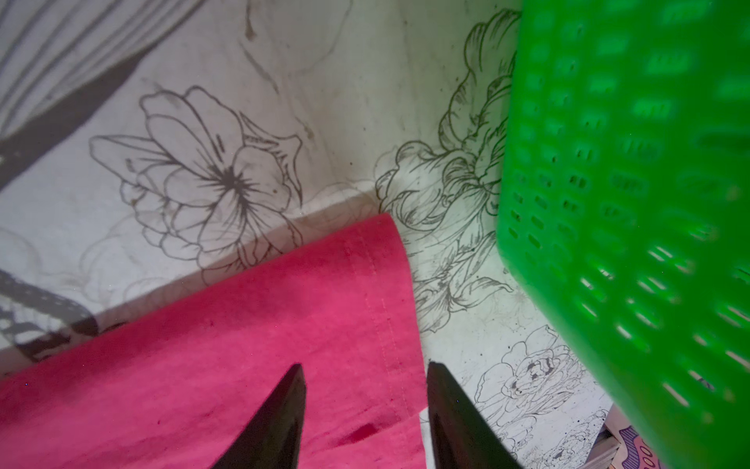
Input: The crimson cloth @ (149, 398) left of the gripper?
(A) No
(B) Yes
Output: B
